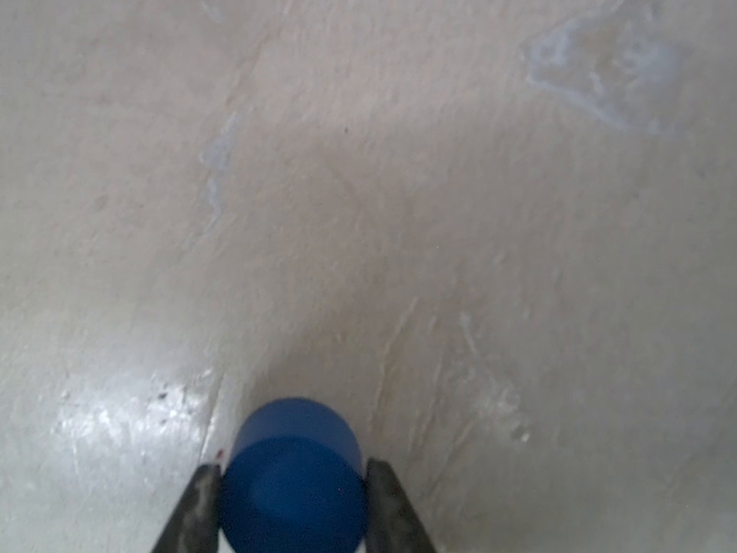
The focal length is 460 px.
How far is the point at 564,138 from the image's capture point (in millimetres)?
100

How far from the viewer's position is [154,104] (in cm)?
9.2

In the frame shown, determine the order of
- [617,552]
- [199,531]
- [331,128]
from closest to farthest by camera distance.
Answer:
1. [199,531]
2. [331,128]
3. [617,552]

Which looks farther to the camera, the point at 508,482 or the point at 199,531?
the point at 508,482

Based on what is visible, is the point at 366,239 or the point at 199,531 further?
the point at 366,239

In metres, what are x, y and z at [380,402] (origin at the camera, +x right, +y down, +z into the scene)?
(0.002, 0.026, 0.108)

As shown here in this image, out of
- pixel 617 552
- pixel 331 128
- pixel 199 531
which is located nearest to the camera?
pixel 199 531

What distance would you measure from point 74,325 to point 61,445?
0.093 ft

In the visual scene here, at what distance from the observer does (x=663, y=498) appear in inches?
4.61

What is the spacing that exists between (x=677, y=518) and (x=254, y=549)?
0.092 m

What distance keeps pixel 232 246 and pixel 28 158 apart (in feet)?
0.163

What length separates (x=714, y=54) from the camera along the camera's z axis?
0.099m

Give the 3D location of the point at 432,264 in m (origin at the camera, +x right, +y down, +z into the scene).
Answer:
(0.013, -0.003, 0.103)

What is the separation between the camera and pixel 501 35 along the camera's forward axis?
0.313 feet

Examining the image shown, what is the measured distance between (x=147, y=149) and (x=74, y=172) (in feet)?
0.058

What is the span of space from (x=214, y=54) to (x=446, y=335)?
0.075 metres

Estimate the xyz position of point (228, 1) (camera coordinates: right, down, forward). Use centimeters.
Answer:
(-2.9, -5.4, 8.9)

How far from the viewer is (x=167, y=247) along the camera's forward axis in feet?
0.322

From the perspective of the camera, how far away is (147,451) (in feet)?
0.351

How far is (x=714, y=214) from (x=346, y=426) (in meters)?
0.085

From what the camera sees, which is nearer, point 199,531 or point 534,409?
point 199,531

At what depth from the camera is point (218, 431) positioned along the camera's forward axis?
107 mm

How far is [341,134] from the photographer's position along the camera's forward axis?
96 mm
